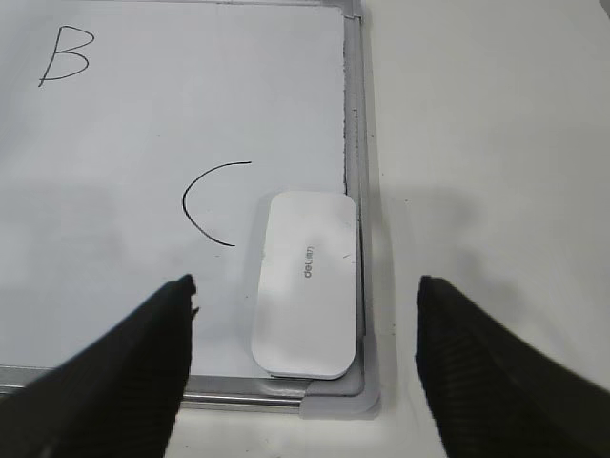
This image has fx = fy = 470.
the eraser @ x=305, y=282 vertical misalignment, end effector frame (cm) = 9 down
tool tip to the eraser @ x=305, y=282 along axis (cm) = 14
